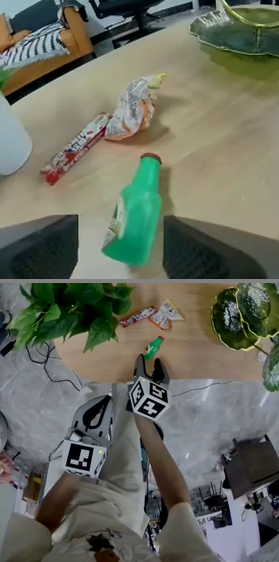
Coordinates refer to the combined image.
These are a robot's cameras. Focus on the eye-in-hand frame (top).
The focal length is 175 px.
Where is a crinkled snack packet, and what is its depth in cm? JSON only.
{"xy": [132, 105], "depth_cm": 19.3}
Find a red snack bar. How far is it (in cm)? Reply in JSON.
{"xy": [77, 148], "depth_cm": 21.4}
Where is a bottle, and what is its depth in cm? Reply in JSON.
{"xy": [136, 210], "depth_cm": 12.2}
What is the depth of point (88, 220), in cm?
16.3
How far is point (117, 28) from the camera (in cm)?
180.6
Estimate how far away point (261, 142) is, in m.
0.15
